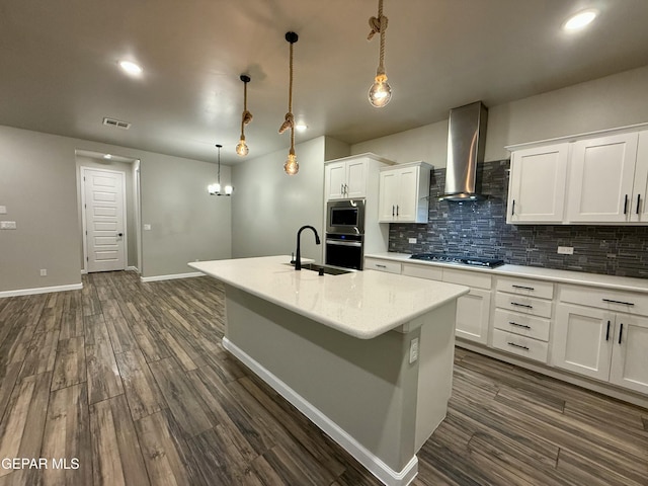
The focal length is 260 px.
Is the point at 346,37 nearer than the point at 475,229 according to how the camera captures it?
Yes

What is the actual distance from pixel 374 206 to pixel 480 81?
182 cm

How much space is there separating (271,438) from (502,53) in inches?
130

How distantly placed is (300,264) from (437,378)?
1.29 meters

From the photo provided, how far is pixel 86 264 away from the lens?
6102mm

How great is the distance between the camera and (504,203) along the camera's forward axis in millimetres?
3025

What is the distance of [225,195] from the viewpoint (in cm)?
659

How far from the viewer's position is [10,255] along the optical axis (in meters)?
4.25

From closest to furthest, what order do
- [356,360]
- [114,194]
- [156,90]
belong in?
1. [356,360]
2. [156,90]
3. [114,194]

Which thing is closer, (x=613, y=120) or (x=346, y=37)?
(x=346, y=37)

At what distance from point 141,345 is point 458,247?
3.85 metres

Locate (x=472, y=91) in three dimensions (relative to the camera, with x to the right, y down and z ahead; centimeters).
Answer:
(154, -157, 274)

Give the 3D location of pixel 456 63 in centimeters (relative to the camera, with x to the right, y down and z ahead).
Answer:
(114, -155, 228)

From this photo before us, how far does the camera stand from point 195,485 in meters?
1.34

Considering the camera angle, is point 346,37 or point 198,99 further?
point 198,99

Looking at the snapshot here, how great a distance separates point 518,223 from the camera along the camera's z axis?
8.95ft

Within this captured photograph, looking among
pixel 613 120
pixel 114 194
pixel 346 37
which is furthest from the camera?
pixel 114 194

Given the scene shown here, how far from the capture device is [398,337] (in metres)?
1.29

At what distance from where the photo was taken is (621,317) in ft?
6.63

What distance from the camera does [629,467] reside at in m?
1.50

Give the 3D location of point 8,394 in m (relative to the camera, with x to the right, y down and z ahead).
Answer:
(-2.35, 1.13, 1.96)

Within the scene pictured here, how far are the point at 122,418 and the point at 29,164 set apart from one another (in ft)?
16.2

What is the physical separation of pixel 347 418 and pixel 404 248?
9.31ft
